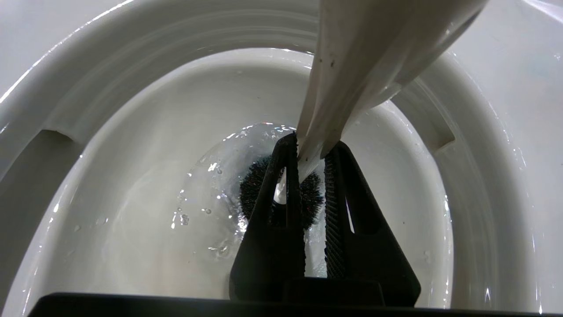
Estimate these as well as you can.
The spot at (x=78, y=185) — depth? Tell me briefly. 20.4 centimeters.
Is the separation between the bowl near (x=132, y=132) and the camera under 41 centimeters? Yes
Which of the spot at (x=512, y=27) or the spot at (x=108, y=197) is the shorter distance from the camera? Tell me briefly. Should be the spot at (x=512, y=27).
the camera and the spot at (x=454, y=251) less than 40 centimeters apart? Yes
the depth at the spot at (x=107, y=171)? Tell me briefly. 22.2 centimeters or so.
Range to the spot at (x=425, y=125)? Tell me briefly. I'd estimate 21.6 centimeters.
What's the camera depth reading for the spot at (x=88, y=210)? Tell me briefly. Looks like 21.4 centimeters.
